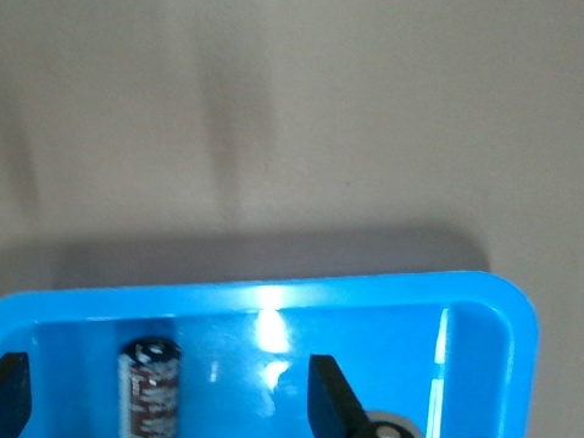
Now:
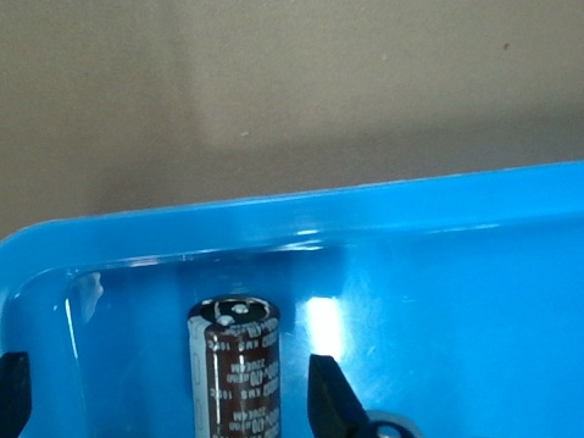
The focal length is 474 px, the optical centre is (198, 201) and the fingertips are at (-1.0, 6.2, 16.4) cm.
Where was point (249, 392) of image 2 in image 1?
[155, 407]
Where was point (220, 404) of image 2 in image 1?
[135, 414]
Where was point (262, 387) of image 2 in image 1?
[165, 404]
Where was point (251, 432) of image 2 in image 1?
[155, 433]
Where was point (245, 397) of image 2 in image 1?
[152, 410]
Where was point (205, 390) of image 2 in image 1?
[126, 404]
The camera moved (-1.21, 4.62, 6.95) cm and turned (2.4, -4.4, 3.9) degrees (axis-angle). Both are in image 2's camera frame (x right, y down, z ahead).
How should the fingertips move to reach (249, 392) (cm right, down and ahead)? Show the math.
In image 1: (155, 407)
Lens distortion: small
With the camera's turn undone = (155, 407) rotated by (-2.4, 4.4, -3.9) degrees = (206, 432)
Parallax in x = 206 - 249 = -43 px
Pixels from centre = 206 - 198 = 8 px
Depth = (focal length * move right - pixels from centre * move ahead) / parallax = (474 * (-1.21) - 8 * 6.95) / (-43) = (-573.54 - 55.6) / (-43) = -629.14 / (-43) = 14.6 cm
Right of the camera = (x - centre x) * depth / focal length = (249 - 198) * 14.6 / 474 = 1.6 cm
Down from the camera = (y - centre y) * depth / focal length = (392 - 201) * 14.6 / 474 = 5.9 cm
Offset = (right, down, depth) - fingertips = (1.6, 5.9, 14.6) - (-1.0, 6.2, 16.4) = (2.6, -0.3, -1.8) cm
Between the fingers? maybe
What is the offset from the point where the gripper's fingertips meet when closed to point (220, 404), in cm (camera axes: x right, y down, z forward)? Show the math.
In image 1: (135, 414)
Lens distortion: small
With the camera's turn undone = (135, 414) rotated by (-2.4, 4.4, -3.9) degrees = (186, 440)
Parallax in y = 440 - 404 = 36 px
Pixels from centre = 440 - 201 = 239 px
Depth = (focal length * move down - pixels from centre * move ahead) / parallax = (474 * 4.62 - 239 * 6.95) / 36 = (2189.88 - 1661.05) / 36 = 528.83 / 36 = 14.7 cm
Right of the camera = (x - centre x) * depth / focal length = (220 - 198) * 14.7 / 474 = 0.7 cm
Down from the camera = (y - centre y) * depth / focal length = (404 - 201) * 14.7 / 474 = 6.3 cm
Offset = (right, down, depth) - fingertips = (0.7, 6.3, 14.7) - (-1.0, 6.2, 16.4) = (1.7, 0.1, -1.7) cm
Between the fingers? yes
